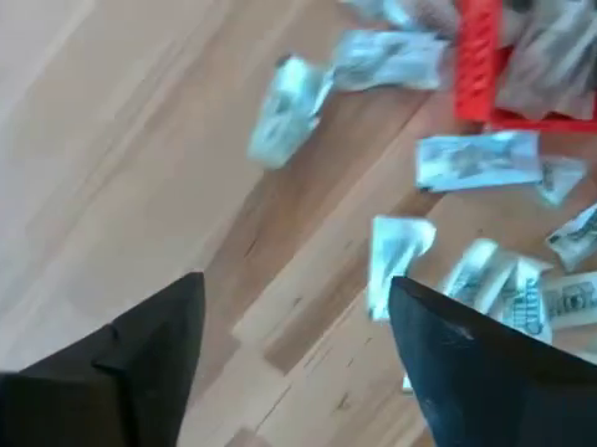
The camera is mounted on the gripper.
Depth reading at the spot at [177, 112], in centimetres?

roughly 22.2 cm

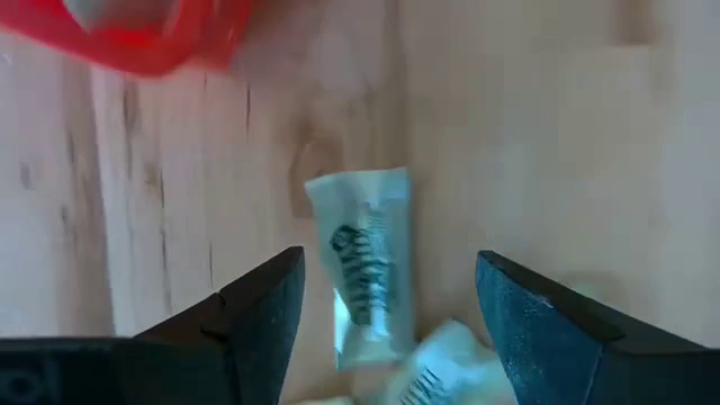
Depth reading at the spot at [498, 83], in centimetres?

roughly 11.8 cm

